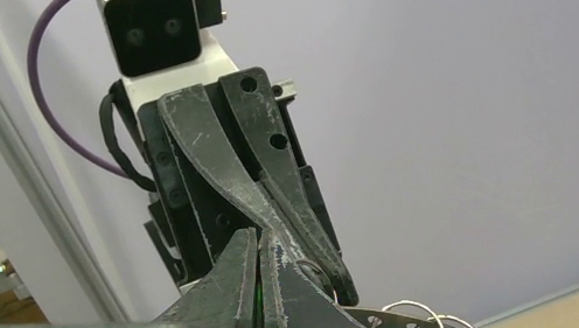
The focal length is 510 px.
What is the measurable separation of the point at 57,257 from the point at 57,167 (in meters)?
0.243

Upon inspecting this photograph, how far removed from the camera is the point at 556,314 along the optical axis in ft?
2.612

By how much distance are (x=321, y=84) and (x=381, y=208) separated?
0.221 meters

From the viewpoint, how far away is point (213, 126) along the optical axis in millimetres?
218

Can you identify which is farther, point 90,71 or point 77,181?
point 77,181

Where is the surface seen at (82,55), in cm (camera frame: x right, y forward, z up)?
(-30.7, 73.7, 16.0)

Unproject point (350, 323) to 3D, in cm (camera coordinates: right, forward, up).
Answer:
(1.0, 8.0, -2.5)

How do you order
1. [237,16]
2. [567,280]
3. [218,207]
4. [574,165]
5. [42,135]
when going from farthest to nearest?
[567,280]
[574,165]
[42,135]
[237,16]
[218,207]

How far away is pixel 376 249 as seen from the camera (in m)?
0.835

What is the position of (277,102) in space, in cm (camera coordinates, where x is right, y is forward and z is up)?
(-0.6, 24.5, 3.0)

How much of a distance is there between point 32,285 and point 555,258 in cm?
97.0

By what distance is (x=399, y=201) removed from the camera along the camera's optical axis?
0.814m

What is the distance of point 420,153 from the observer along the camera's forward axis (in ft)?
2.607

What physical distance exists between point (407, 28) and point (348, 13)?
89 mm

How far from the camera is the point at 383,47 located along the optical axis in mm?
745

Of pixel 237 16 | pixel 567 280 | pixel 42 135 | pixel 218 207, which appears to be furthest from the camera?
pixel 567 280

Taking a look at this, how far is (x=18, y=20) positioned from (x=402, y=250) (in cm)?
68.0

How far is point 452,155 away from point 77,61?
58.6 cm

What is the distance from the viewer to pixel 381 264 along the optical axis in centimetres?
84.2

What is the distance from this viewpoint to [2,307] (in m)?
1.088

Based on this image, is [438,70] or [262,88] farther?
[438,70]

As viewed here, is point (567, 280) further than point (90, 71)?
Yes

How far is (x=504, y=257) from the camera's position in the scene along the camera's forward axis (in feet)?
2.805
